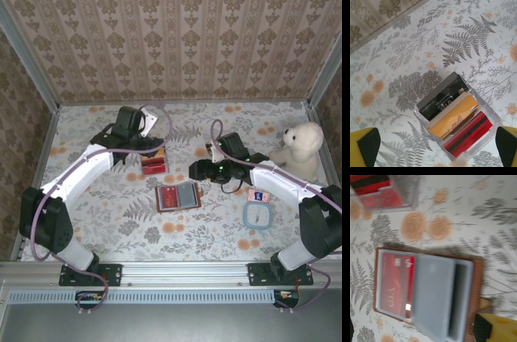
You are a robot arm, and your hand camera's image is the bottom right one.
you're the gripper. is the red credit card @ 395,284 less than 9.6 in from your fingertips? yes
